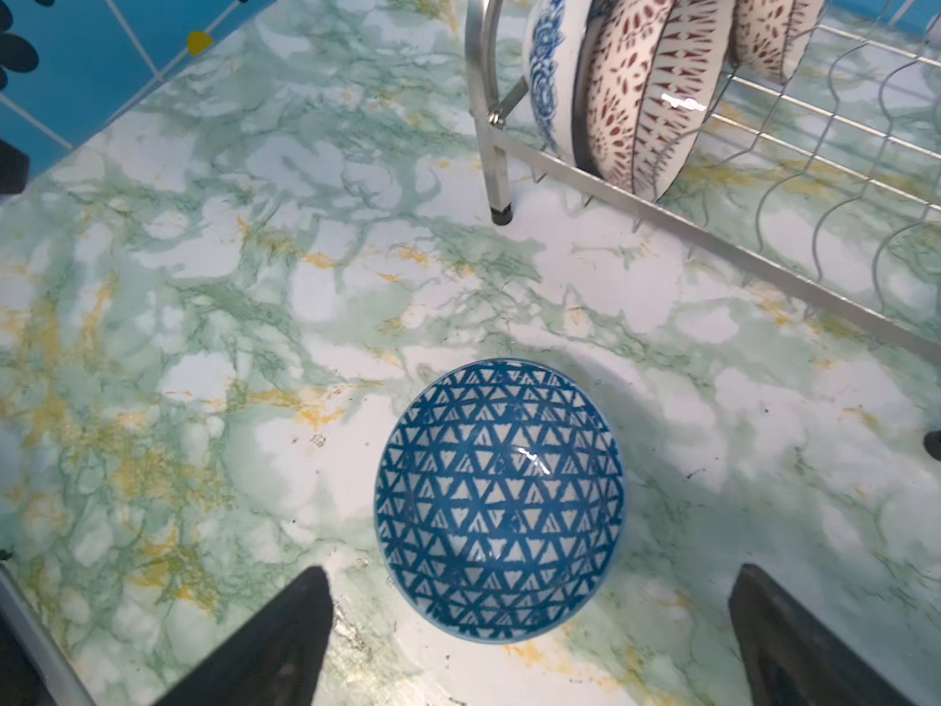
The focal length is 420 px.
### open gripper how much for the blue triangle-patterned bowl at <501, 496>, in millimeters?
115 mm

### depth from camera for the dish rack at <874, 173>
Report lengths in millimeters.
329 mm

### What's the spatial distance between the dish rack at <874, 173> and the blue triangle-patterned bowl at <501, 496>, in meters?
0.363 m

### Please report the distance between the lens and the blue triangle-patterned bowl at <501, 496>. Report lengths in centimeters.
23.4 cm

